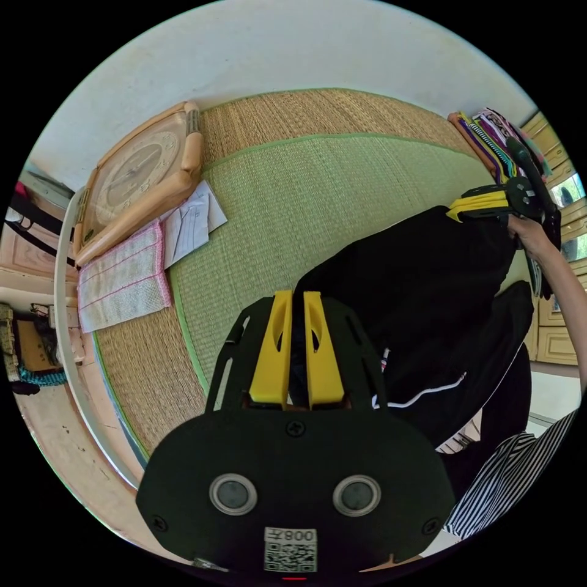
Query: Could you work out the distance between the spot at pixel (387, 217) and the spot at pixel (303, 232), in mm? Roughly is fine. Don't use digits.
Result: one hundred eighty-one millimetres
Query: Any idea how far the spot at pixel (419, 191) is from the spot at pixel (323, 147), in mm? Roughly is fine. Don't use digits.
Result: two hundred fifty-seven millimetres
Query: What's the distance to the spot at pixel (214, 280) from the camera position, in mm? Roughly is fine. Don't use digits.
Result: two hundred seventy-nine millimetres
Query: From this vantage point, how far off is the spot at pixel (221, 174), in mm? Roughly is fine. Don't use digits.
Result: two hundred eighty-eight millimetres
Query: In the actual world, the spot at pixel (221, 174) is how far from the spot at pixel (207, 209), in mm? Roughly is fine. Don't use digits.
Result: ninety-six millimetres
